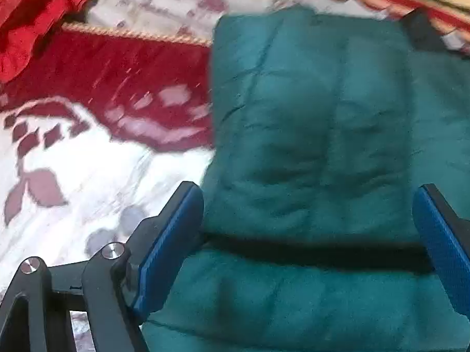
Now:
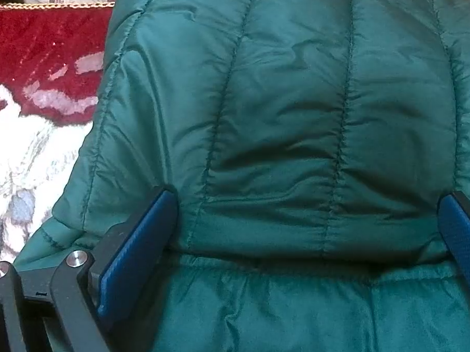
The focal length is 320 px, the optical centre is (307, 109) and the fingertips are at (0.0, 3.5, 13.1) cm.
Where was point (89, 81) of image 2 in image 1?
[178, 113]
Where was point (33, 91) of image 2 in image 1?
[119, 117]
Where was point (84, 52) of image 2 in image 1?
[165, 84]
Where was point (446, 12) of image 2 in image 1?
out of view
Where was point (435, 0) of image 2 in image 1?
[466, 76]
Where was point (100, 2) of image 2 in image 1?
[170, 36]
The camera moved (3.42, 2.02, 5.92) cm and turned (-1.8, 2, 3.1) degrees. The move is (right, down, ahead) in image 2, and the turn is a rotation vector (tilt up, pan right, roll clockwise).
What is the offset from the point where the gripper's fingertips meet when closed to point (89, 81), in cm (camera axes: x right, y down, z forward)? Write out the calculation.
Same point in image 1: (178, 113)
Lens distortion: too large to triangulate
Estimated depth ≈ 17.7 cm
Right of the camera ≈ -14.6 cm
Down from the camera ≈ -1.9 cm
Offset = (right, down, depth) − fingertips = (-14.6, -1.9, 17.7) − (0.0, 3.5, 13.1) = (-14.6, -5.4, 4.6) cm
If I closed now, would that point be between the fingertips? no
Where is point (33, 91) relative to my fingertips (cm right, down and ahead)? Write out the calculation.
Same point in image 1: (119, 117)
Lens distortion: too large to triangulate
Estimated depth ≈ 16.7 cm
Right of the camera ≈ -19.8 cm
Down from the camera ≈ -1.3 cm
Offset = (right, down, depth) − fingertips = (-19.8, -1.3, 16.7) − (0.0, 3.5, 13.1) = (-19.8, -4.8, 3.6) cm
If I closed now, would that point be between the fingertips? no
